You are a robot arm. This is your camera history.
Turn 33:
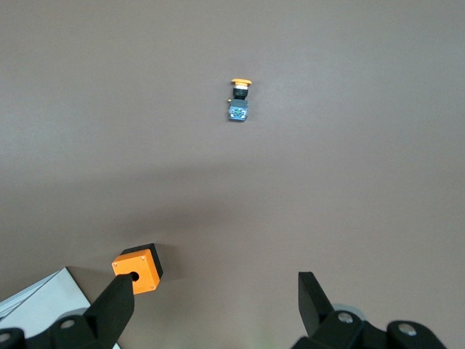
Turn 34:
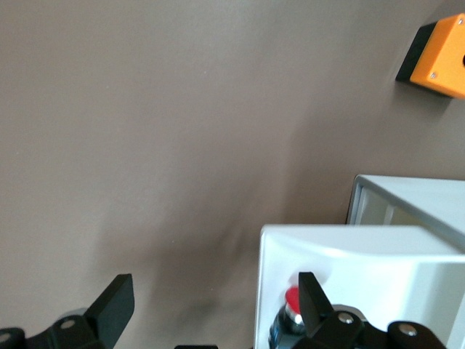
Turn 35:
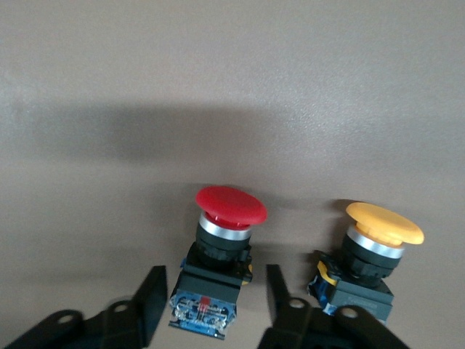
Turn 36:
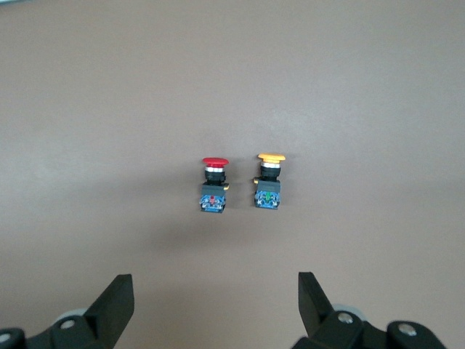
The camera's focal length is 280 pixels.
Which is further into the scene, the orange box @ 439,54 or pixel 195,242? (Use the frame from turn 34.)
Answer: Pixel 195,242.
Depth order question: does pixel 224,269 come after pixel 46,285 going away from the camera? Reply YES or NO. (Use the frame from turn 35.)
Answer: NO.
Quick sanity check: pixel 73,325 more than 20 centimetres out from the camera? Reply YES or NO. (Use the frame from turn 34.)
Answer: NO.
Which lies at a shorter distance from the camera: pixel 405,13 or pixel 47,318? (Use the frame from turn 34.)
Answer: Pixel 405,13.
